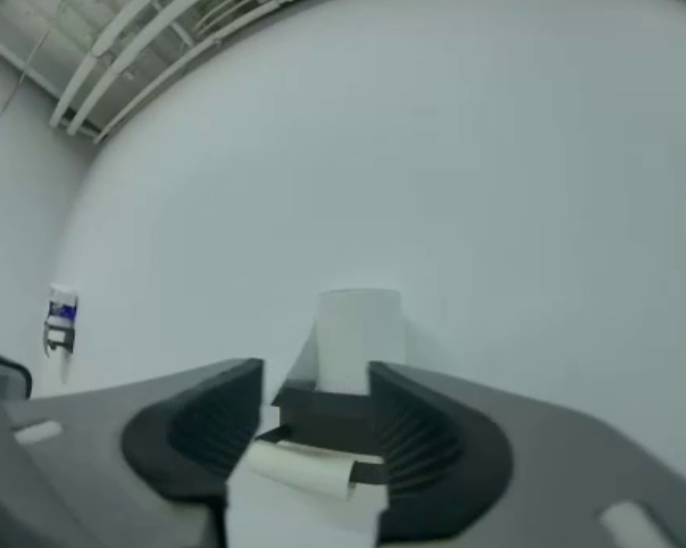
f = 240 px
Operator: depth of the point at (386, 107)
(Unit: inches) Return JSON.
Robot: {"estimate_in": 15.4}
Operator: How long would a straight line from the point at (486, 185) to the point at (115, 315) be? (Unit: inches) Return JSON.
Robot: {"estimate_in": 34.5}
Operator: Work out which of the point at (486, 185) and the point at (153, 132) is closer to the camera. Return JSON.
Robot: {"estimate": "point at (486, 185)"}
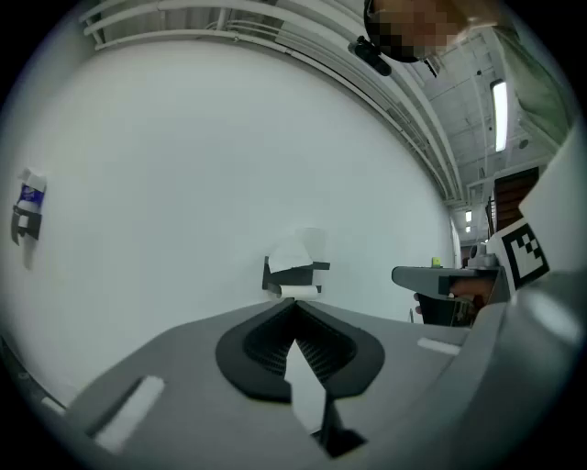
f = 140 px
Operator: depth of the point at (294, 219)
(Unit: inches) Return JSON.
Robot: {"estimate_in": 18.5}
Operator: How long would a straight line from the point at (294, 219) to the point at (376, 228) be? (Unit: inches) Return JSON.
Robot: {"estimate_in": 17.7}
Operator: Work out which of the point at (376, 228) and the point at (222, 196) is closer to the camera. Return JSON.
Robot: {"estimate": "point at (222, 196)"}
